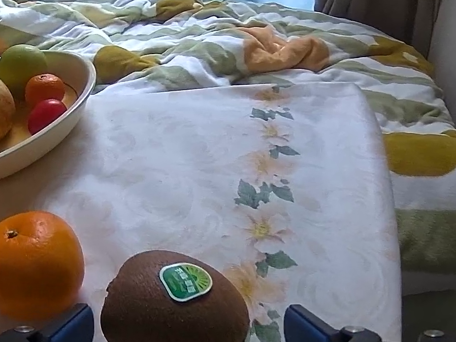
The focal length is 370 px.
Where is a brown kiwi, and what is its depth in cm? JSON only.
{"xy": [152, 329], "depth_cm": 13.6}
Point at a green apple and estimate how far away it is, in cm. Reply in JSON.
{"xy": [21, 63], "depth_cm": 28.3}
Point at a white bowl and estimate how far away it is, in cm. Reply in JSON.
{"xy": [78, 74], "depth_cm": 29.3}
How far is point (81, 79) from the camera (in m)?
0.287
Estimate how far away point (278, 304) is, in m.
0.176
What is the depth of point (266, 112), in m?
0.290
